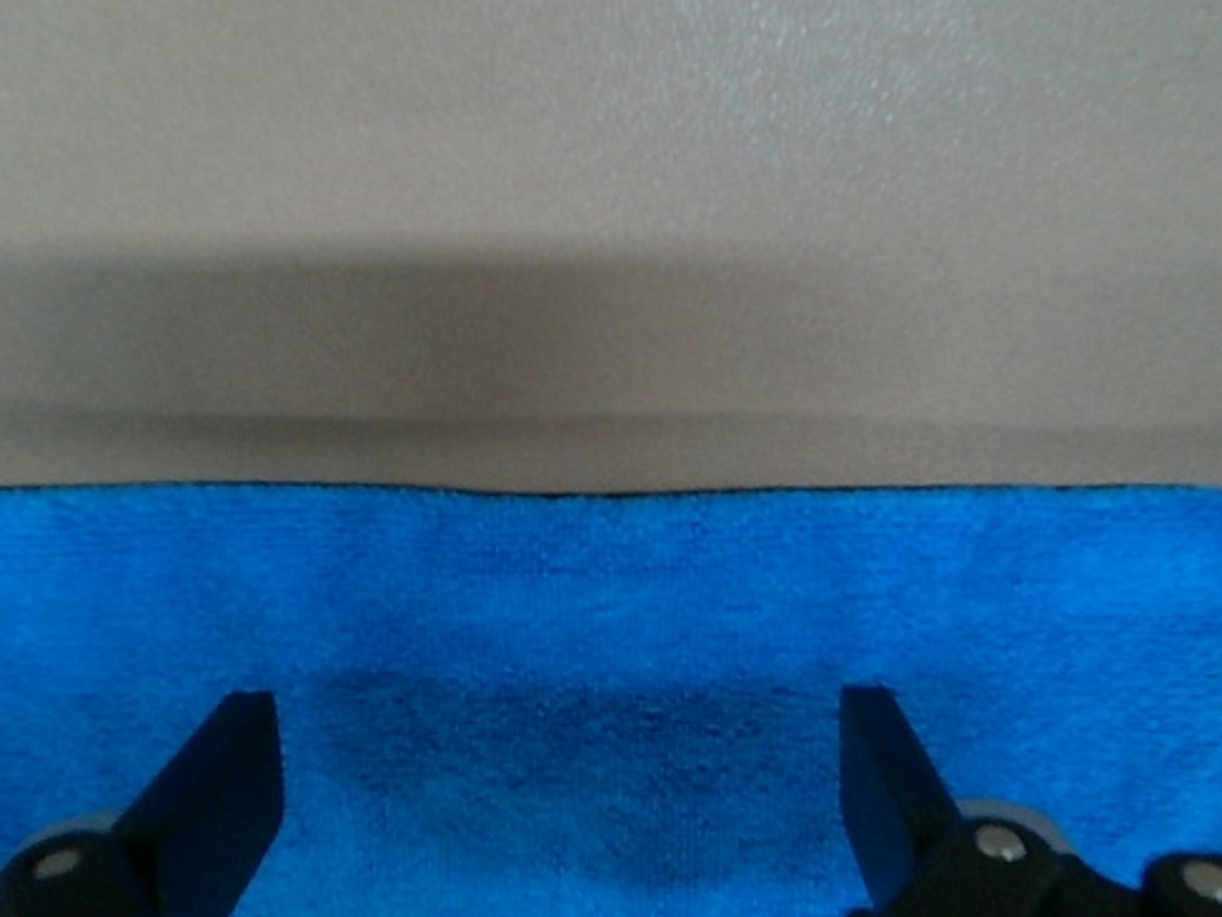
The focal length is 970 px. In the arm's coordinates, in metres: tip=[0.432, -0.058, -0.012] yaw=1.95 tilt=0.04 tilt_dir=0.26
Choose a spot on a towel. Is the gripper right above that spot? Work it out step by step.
Towel: pixel (559, 702)
Where the gripper would land: (561, 710)
Gap right in the image ≈ 0.001 m
Gap up in the image ≈ 0.004 m
Image right, in the arm's axes = (cos(yaw), sin(yaw)) = (cos(1.95), sin(1.95)) = (-0.370, 0.929)
Image up, in the arm's axes = (-sin(yaw), cos(yaw)) = (-0.929, -0.370)
Move = gap right × image right + gap up × image up = 0.001 × (-0.370, 0.929) + 0.004 × (-0.929, -0.370) = (-0.004, -0.001) m
New position = tip + move = (0.432, -0.058) + (-0.004, -0.001) = (0.428, -0.059) m
Distance to move = √((-0.004)² + (-0.001)²) = 0.004 m
Lined up (within 0.02 m)? 0.004 < 0.02, so yes
